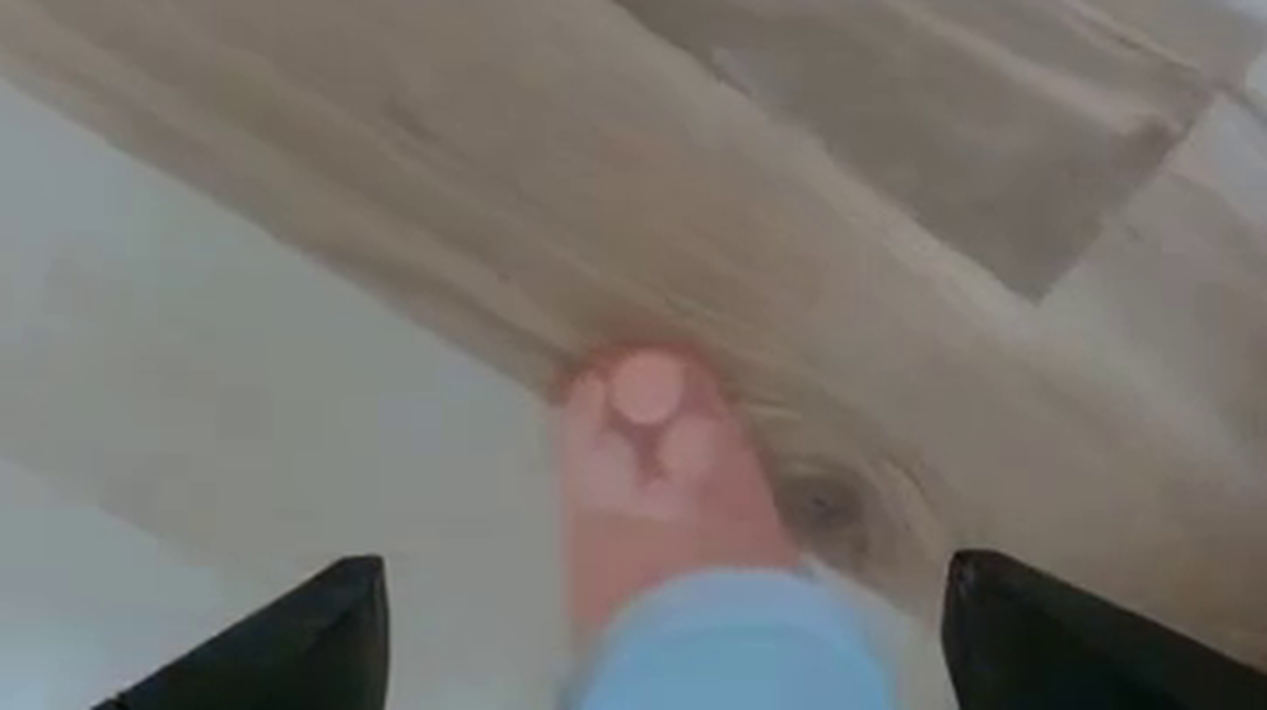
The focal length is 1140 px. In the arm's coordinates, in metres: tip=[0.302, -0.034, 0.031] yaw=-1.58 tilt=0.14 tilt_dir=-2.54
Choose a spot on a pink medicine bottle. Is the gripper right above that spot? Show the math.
Pink medicine bottle: at (701, 641)
Spot straight below the gripper: (668, 607)
Offset right in the picture ≈ -0.001 m
Offset up in the picture ≈ 0.014 m (measured in the arm's xy plane; from this camera angle, the point appears below the landing spot)
Picture right, in the arm's axes = (cos(yaw), sin(yaw)) = (cos(-1.58), sin(-1.58)) = (-0.009, -1.000)
Picture up, in the arm's axes = (-sin(yaw), cos(yaw)) = (1.000, -0.009)
Move = offset right × picture right + offset up × picture up = -0.001 × (-0.009, -1.000) + 0.014 × (1.000, -0.009) = (0.014, 0.001) m
Goal = tip + move = (0.302, -0.034) + (0.014, 0.001) = (0.316, -0.033) m
Length of the move = √(0.014² + 0.001²) = 0.014 m
Lined up (within 0.02 m)? 0.014 < 0.02, so yes
